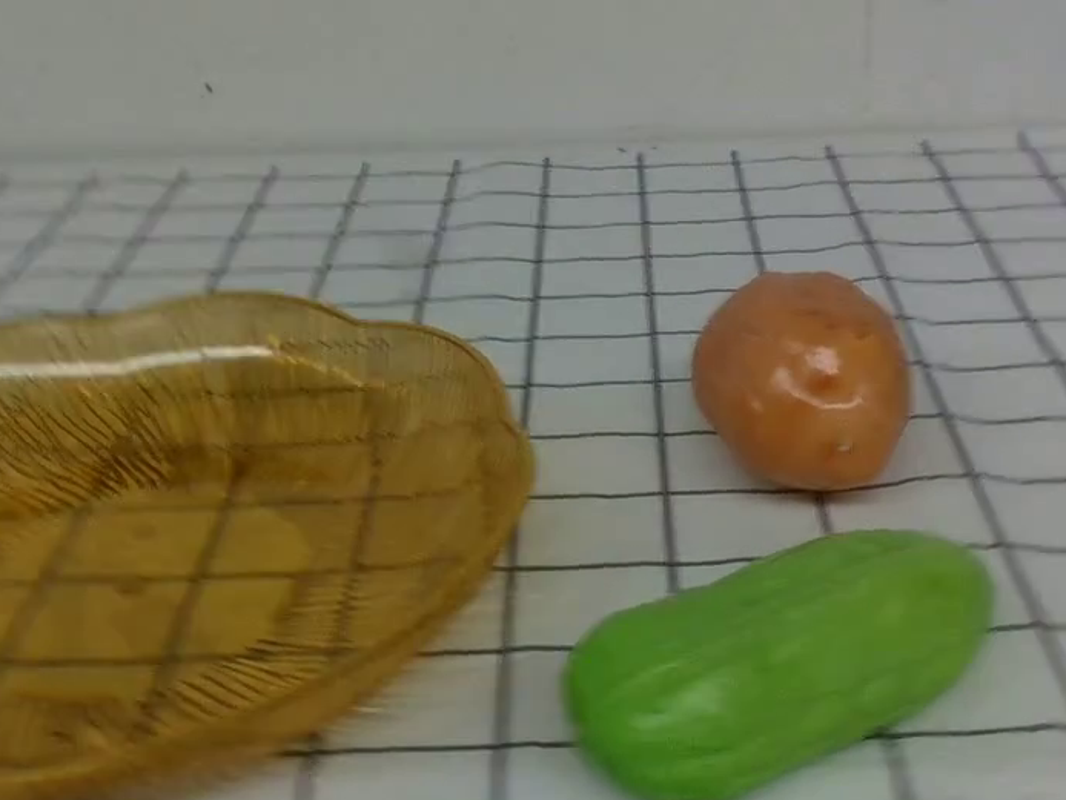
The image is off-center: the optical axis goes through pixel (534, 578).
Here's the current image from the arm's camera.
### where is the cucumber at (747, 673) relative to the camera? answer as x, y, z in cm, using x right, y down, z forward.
(4.9, 2.2, 31.9)

